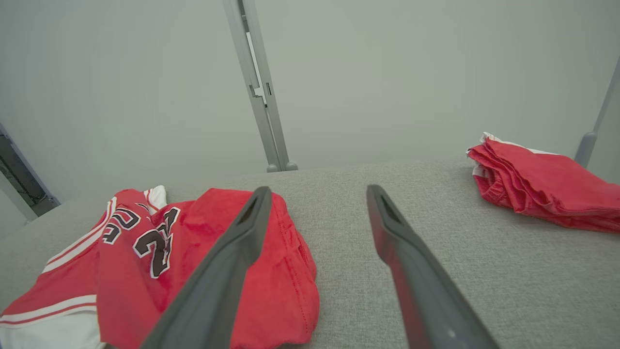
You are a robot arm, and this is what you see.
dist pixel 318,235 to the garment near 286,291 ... 9 centimeters
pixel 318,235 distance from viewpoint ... 28 centimeters
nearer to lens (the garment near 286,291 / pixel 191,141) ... the garment near 286,291
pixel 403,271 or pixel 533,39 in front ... pixel 403,271
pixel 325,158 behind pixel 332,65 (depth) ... 13 centimeters
